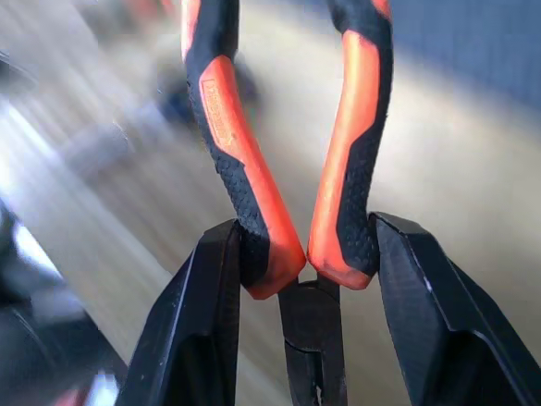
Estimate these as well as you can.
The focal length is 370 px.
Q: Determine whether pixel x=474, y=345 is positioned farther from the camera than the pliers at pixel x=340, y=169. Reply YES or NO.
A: NO
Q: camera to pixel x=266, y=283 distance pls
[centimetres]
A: 9 centimetres
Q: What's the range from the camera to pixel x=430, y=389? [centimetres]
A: 7 centimetres
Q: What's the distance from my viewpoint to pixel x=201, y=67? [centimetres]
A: 9 centimetres
